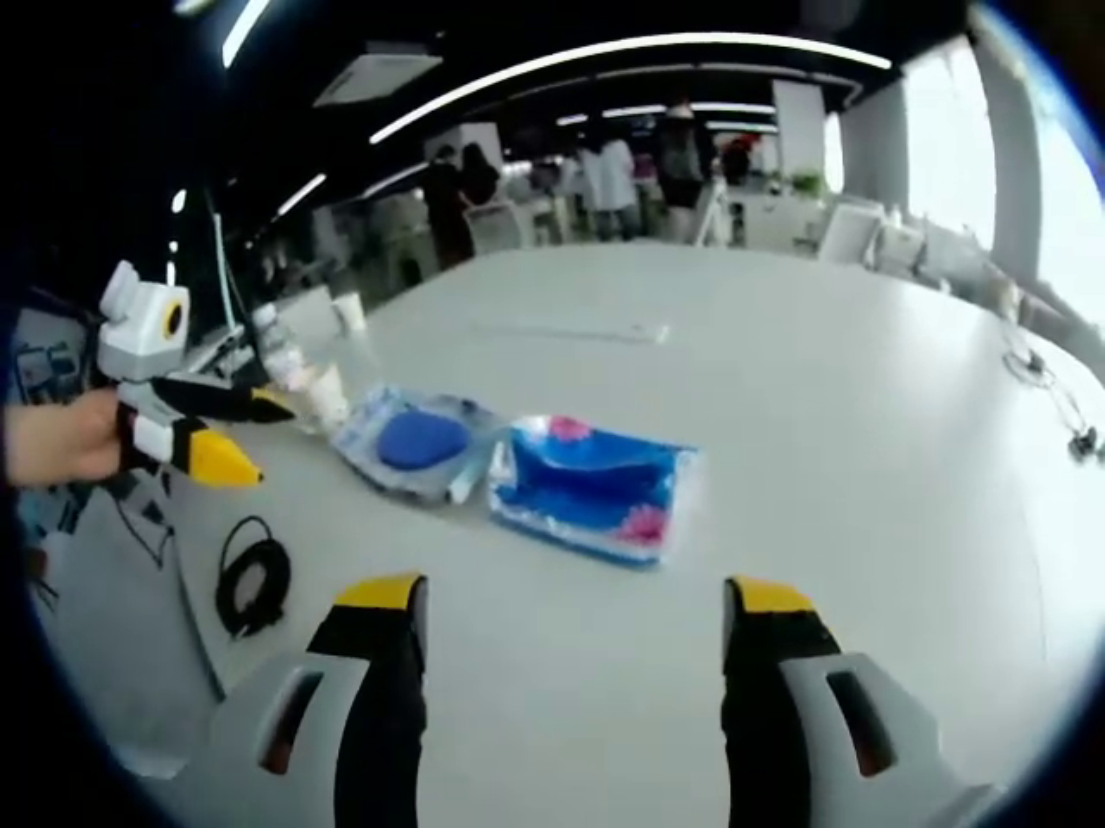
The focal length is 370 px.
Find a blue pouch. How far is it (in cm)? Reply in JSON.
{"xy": [580, 487], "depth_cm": 25.3}
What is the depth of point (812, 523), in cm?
20.5
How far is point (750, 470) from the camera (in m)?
0.255
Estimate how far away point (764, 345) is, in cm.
39.7
